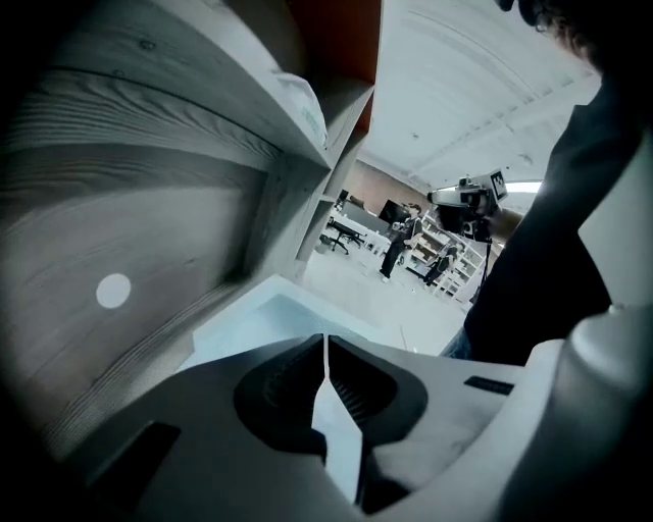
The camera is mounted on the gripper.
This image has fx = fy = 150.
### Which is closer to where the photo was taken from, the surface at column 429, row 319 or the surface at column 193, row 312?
the surface at column 193, row 312

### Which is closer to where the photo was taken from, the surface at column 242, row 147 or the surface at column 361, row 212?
the surface at column 242, row 147

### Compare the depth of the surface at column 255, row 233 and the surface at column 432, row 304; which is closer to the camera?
the surface at column 255, row 233

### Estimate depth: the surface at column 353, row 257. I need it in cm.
318 cm

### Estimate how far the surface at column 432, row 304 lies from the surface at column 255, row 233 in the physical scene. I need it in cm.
360 cm

